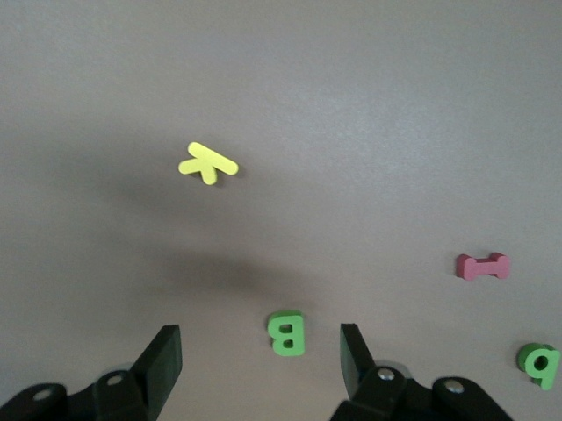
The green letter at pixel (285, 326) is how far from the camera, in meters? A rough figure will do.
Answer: 0.24 meters
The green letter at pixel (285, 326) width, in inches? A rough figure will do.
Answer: 1 inch
